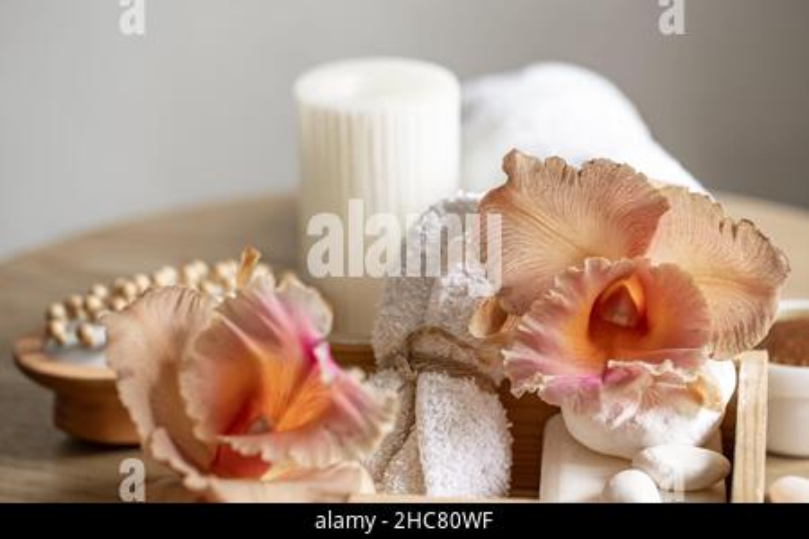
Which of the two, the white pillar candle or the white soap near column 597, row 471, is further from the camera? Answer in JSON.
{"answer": "white pillar candle"}
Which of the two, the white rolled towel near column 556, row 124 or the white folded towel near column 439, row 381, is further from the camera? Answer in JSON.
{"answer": "white rolled towel"}
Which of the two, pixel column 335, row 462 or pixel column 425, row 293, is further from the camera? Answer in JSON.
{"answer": "pixel column 425, row 293"}
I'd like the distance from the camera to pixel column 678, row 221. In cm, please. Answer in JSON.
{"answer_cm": 86.4}
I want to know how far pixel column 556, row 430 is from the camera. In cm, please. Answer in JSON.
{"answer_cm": 90.0}
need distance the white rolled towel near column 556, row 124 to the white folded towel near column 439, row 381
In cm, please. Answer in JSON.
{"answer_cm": 33.5}
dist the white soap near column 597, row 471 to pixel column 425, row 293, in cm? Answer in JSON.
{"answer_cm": 12.4}
